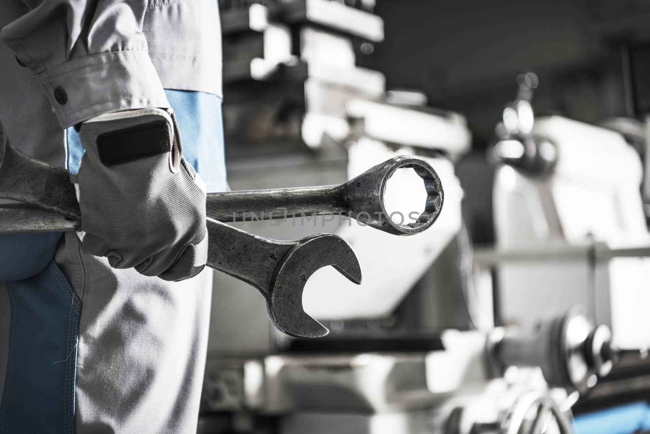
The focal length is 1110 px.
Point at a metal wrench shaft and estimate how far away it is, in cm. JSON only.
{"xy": [334, 199], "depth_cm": 93.0}
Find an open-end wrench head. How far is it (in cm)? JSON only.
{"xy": [299, 277], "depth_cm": 95.1}
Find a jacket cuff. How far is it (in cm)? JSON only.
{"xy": [102, 86], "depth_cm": 89.4}
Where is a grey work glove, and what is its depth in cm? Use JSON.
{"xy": [140, 195], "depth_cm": 86.2}
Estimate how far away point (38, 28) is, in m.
0.913
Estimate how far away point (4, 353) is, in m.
1.058
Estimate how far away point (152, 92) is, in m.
0.904
